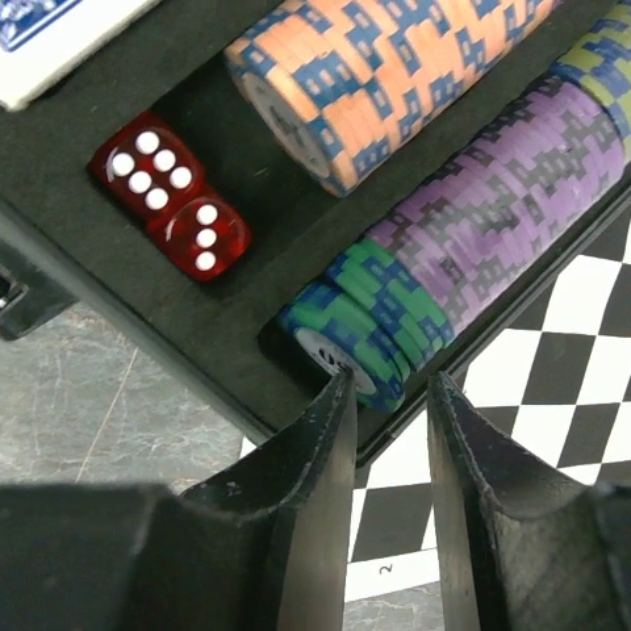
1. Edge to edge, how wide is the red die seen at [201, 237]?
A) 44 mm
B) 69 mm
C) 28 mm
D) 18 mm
D
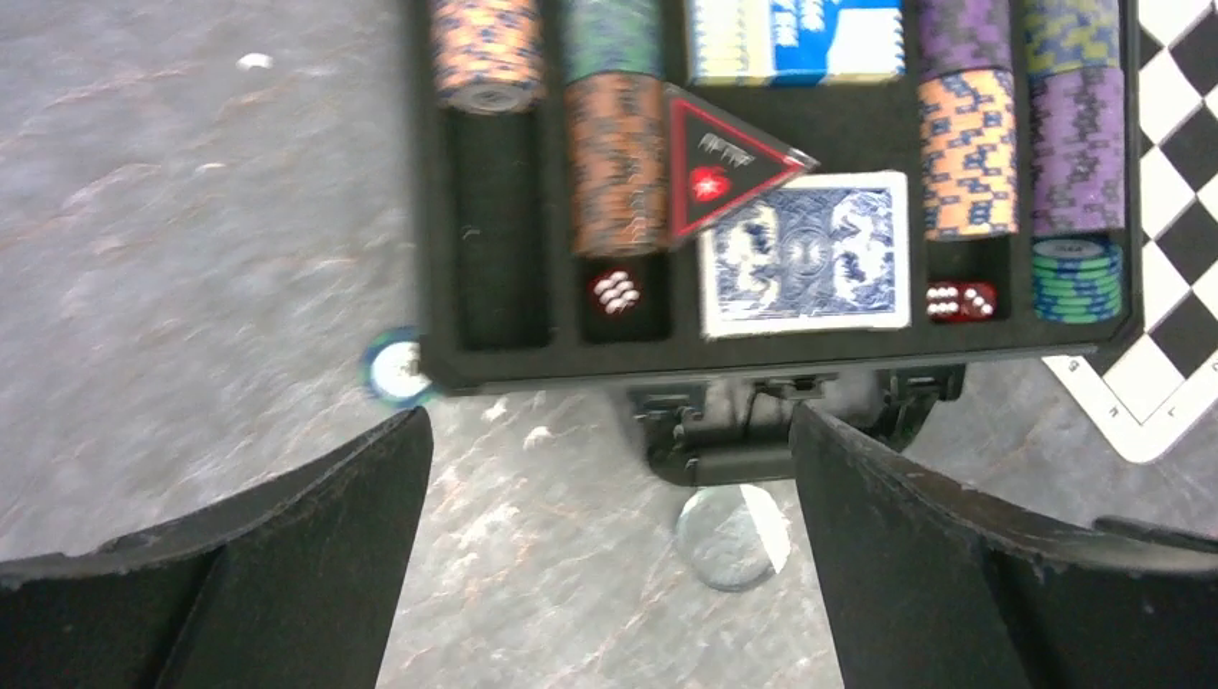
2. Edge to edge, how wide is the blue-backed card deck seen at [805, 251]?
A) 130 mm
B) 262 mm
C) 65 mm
C
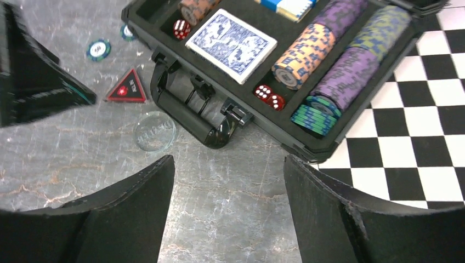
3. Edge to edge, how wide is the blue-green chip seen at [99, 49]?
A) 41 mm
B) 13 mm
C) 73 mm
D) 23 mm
A
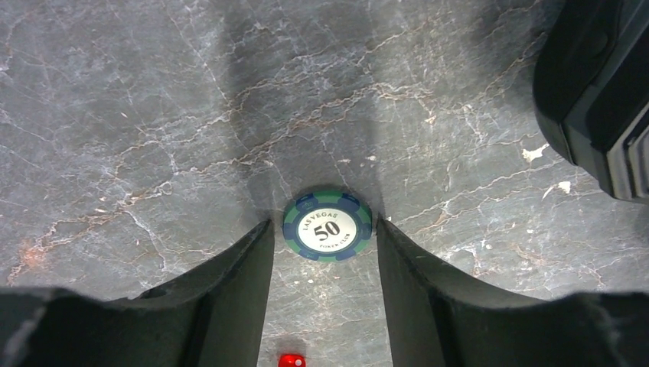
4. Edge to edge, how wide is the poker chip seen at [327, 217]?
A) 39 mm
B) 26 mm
A
